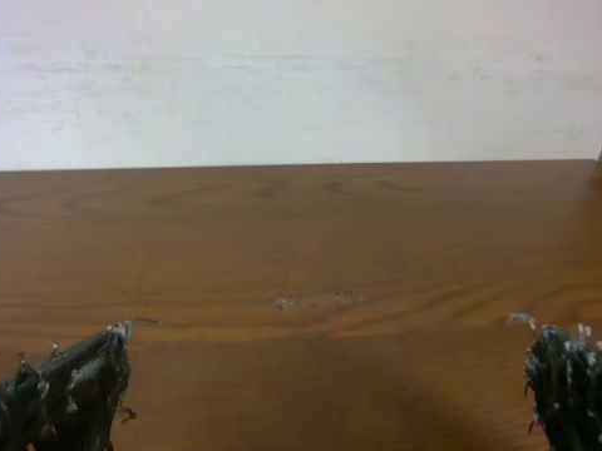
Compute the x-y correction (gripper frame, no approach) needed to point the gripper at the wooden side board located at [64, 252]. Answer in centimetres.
26.7 left, then 13.1 down
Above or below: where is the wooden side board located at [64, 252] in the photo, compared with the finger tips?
above
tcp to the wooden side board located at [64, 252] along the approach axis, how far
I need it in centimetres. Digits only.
29.7
